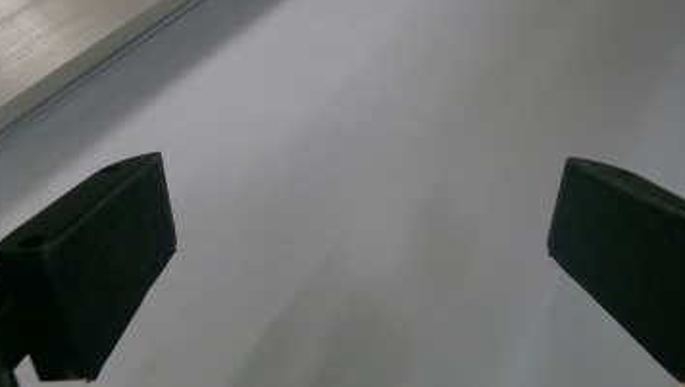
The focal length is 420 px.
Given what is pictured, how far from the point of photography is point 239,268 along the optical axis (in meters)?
0.149

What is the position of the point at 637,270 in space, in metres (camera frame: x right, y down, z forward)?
(0.053, 0.014, 0.076)

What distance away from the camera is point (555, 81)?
7.49 inches

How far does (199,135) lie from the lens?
185 millimetres

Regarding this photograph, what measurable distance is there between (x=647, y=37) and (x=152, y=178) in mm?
232

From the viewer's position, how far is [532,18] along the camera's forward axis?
0.707ft

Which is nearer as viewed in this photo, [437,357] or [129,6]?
[437,357]

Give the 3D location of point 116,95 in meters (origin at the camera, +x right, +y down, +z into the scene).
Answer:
(-0.112, -0.049, 0.202)

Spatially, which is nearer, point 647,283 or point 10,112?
point 647,283

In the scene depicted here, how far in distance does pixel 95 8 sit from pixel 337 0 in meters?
0.133

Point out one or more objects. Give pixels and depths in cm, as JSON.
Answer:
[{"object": "white mat", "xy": [387, 145], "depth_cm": 17.5}]

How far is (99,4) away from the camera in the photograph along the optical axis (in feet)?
0.727

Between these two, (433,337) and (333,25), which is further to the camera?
(333,25)

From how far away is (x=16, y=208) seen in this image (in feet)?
0.556

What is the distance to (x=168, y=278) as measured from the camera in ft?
0.488

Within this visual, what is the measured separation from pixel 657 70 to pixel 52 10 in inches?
12.13

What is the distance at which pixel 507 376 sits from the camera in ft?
0.413

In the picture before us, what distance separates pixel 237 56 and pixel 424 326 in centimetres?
15.9
